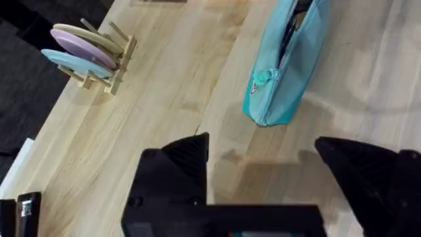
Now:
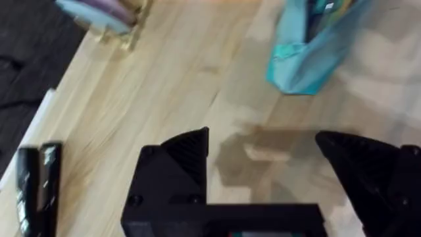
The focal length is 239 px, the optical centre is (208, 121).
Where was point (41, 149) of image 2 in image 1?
[19, 200]
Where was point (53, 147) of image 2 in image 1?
[32, 197]
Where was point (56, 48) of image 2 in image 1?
[36, 95]
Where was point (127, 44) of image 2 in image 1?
[110, 87]
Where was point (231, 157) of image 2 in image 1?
[216, 190]
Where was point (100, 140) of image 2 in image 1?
[82, 184]
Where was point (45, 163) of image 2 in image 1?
[22, 215]
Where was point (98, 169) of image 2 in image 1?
[80, 215]
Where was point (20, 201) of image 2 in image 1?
out of view
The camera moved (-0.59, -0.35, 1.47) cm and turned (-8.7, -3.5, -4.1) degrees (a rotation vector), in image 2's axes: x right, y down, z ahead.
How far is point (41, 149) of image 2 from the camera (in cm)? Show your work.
Match in image 1: (19, 200)
Lens distortion: small
Corrected for the turn = (19, 200) rotated by (8.7, 3.5, 4.1) degrees = (44, 147)
Disparity in x = 44 − 41 = 3 px, too small to triangulate
Depth by eye ≈ 45.3 cm
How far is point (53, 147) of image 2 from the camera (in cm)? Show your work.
Match in image 1: (32, 197)
Lens distortion: small
Corrected for the turn = (32, 197) rotated by (8.7, 3.5, 4.1) degrees = (55, 145)
Disparity in x = 55 − 53 = 2 px, too small to triangulate
Depth by eye ≈ 45.1 cm
